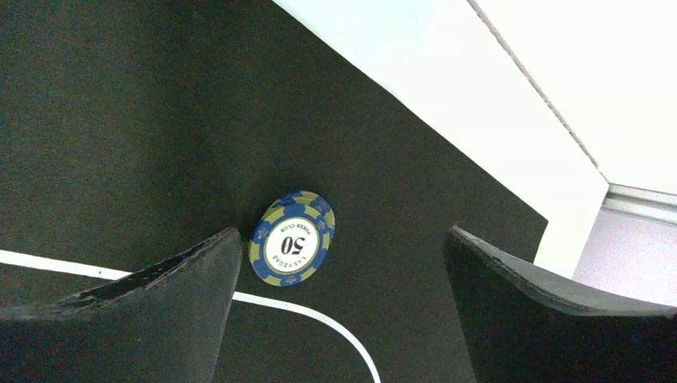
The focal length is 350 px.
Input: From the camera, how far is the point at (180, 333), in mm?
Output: 96 mm.
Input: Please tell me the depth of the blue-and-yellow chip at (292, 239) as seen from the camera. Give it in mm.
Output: 160 mm.
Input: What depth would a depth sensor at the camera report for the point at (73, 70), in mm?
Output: 108 mm.
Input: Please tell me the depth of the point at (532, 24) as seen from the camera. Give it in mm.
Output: 200 mm.
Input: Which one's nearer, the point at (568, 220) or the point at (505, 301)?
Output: The point at (505, 301).
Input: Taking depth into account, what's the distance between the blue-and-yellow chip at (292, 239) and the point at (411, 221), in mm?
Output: 88 mm.
